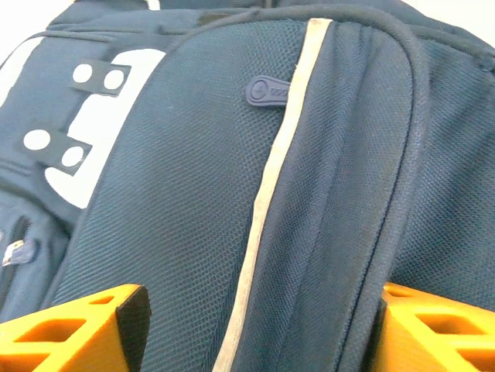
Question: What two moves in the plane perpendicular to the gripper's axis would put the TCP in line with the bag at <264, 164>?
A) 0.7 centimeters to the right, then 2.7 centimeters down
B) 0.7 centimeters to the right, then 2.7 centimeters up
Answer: B)

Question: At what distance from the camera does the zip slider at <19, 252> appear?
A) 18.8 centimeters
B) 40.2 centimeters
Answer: A)

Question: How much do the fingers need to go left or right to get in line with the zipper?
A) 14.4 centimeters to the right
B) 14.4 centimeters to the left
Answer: B)

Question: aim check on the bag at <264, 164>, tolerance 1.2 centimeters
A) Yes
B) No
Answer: B)

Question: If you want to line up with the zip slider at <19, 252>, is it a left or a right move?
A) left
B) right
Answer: A)

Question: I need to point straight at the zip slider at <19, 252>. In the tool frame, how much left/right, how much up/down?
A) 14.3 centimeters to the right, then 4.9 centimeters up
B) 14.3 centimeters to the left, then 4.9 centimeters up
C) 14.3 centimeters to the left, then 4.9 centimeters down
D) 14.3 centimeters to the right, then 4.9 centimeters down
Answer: C)

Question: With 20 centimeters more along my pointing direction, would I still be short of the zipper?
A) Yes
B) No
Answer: B)

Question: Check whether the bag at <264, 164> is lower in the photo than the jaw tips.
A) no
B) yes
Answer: A)

